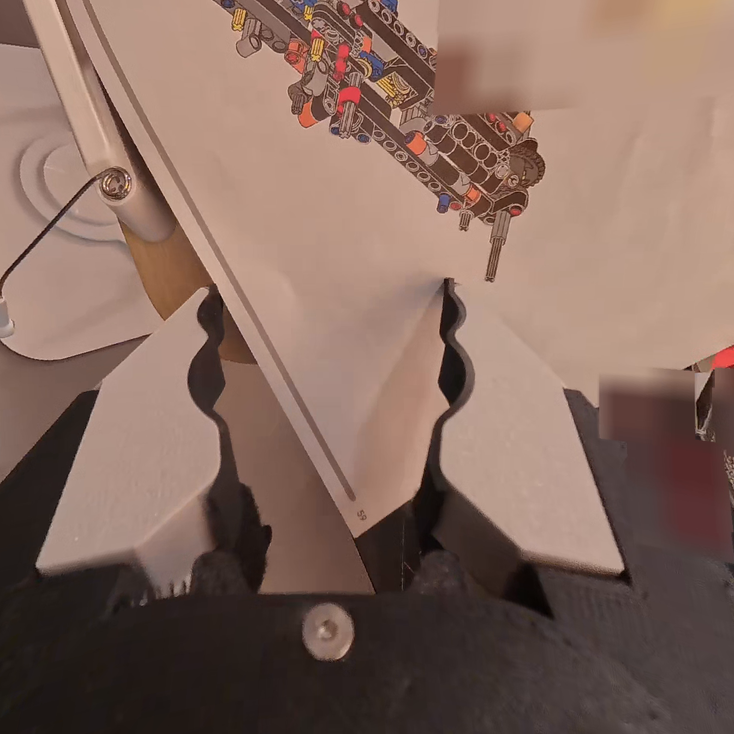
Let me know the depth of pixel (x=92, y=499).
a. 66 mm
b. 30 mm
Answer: a.
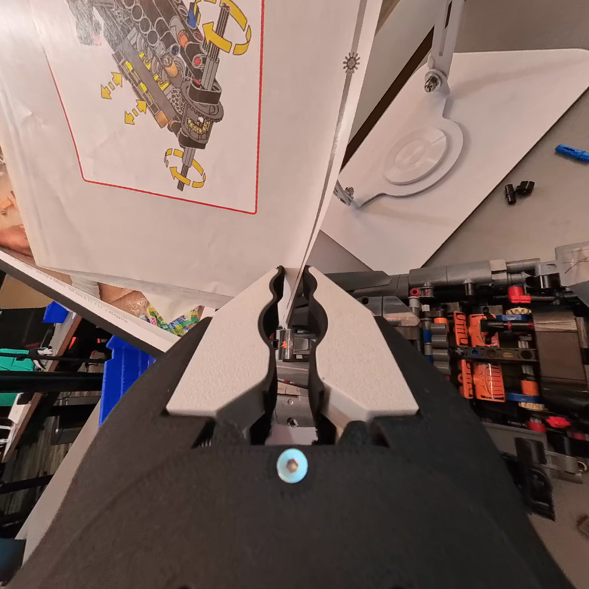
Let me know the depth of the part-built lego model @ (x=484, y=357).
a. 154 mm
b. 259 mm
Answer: a.
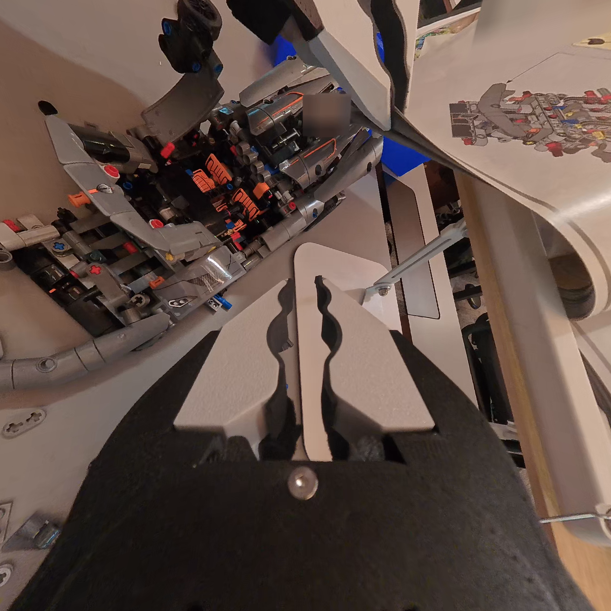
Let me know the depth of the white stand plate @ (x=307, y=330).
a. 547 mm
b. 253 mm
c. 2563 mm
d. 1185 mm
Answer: b.
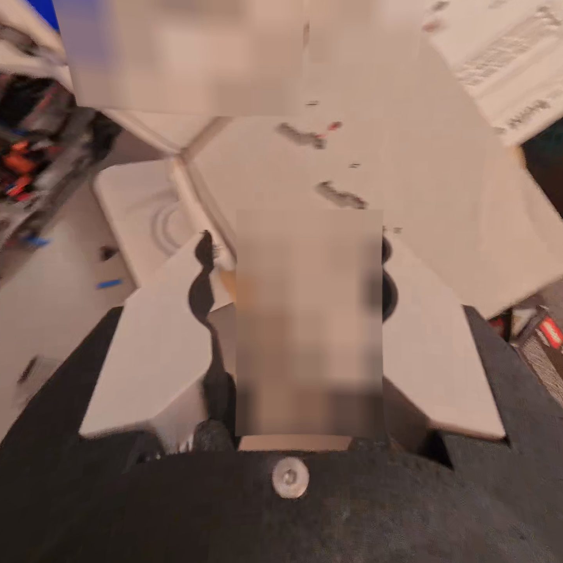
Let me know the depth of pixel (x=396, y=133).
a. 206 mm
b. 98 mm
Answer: a.
